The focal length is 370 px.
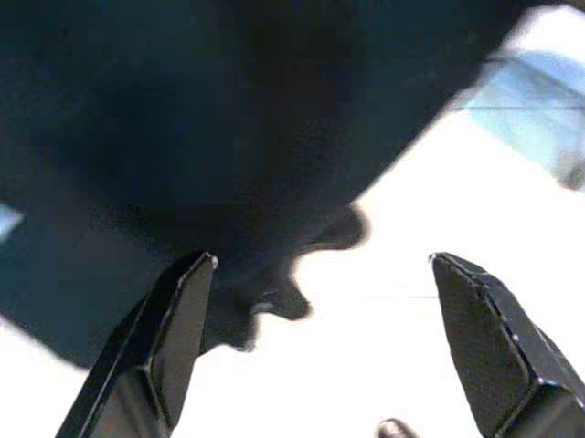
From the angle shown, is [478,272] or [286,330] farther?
[286,330]

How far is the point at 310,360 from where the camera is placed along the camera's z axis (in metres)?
0.675

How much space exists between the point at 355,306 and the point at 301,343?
4.99 inches

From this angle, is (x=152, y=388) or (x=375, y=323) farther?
(x=375, y=323)

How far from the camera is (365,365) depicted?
2.221 ft

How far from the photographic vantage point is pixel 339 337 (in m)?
0.695

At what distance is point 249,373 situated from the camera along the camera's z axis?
0.664m

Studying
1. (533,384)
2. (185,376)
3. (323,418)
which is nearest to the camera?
(533,384)

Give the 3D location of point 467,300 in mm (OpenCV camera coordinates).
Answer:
(42, 21, 90)

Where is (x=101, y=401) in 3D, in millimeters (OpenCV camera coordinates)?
(-33, 32, 63)

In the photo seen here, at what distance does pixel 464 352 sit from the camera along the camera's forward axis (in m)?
0.091

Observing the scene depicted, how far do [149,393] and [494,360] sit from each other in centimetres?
6.9

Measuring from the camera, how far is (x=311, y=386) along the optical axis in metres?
0.659

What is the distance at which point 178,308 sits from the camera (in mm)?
81

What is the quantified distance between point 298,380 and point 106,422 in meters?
0.655

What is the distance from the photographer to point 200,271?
3.84 inches

